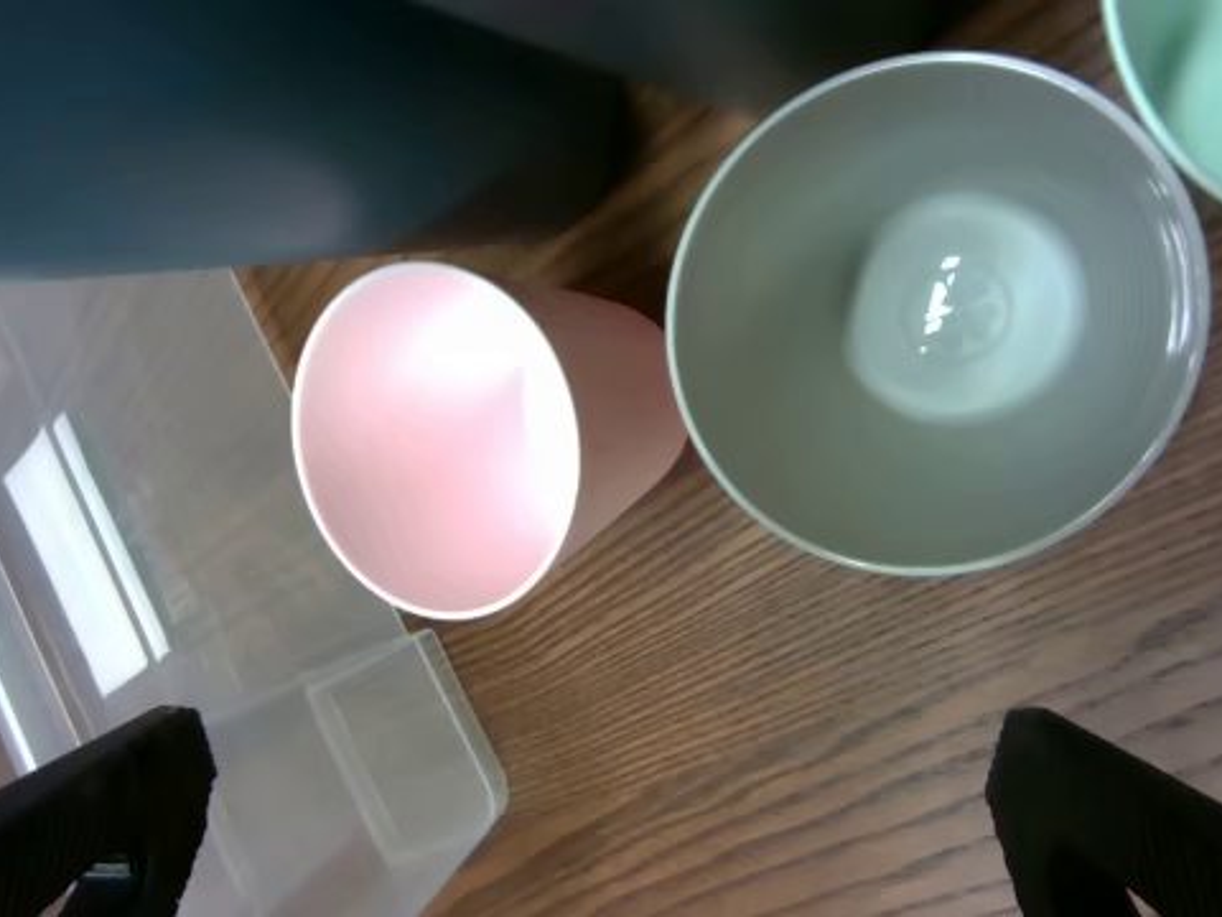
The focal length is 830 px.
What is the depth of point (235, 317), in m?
0.314
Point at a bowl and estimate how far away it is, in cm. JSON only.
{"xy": [943, 291], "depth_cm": 19.2}
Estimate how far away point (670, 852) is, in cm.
26.0
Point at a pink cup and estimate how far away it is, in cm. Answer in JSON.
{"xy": [484, 419], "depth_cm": 22.4}
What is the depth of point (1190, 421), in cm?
17.5
